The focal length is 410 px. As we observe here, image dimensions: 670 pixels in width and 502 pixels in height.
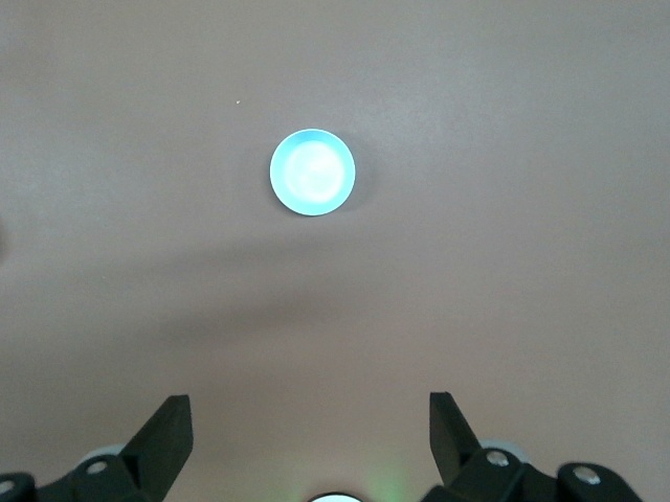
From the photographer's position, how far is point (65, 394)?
0.666 meters

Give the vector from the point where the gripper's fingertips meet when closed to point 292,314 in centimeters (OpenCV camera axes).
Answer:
(-6.1, 3.8, 48.2)

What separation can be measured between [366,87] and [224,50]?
209 millimetres

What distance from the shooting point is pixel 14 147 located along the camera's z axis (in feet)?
1.945

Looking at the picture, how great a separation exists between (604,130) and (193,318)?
694 mm

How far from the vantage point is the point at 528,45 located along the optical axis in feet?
1.891

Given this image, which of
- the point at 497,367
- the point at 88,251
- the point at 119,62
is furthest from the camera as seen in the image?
the point at 497,367

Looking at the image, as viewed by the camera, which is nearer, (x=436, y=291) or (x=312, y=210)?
(x=312, y=210)

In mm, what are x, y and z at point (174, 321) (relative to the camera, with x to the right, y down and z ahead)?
(-261, 110, 645)

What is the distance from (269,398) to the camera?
2.206 ft

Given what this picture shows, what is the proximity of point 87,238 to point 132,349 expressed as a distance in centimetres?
19.0

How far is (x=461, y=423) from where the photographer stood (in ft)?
0.406

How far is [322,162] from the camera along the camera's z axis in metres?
0.600

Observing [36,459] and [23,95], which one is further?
[36,459]

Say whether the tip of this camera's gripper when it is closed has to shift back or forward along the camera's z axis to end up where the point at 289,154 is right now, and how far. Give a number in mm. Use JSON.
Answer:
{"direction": "forward", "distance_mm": 421}

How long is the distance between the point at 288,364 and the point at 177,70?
1.563ft

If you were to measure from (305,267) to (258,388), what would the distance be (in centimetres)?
22.1

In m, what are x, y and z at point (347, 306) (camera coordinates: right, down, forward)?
(0.015, 0.086, 0.645)

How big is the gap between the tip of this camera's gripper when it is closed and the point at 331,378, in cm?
52.4

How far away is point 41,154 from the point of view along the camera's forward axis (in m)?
0.595

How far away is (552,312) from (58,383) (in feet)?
2.683

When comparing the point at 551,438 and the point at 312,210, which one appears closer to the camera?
the point at 312,210

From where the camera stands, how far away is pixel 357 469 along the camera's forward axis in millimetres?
700

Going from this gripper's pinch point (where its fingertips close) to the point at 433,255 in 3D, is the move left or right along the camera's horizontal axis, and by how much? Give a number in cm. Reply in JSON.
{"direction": "right", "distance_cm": 16.1}

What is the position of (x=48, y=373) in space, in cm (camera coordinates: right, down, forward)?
(-47.5, 20.0, 65.9)

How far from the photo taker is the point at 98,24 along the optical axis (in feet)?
1.848

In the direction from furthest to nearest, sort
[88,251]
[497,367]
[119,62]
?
[497,367], [88,251], [119,62]
